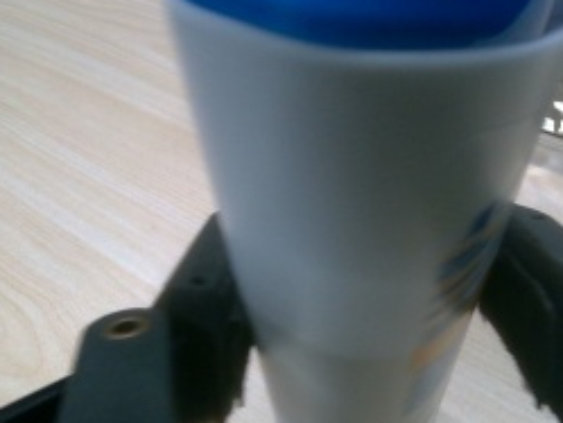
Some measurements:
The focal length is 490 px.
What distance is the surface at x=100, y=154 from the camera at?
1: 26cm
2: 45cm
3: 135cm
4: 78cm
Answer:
1
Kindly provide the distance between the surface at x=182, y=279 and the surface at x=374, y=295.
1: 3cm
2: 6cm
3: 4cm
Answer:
1
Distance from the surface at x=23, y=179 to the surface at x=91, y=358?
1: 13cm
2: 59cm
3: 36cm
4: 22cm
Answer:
4
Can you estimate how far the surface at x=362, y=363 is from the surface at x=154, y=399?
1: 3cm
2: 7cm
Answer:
1
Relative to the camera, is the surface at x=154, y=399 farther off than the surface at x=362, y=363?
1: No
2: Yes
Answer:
1
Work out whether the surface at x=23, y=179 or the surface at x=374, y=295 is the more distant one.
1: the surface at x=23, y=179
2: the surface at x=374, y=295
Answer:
1
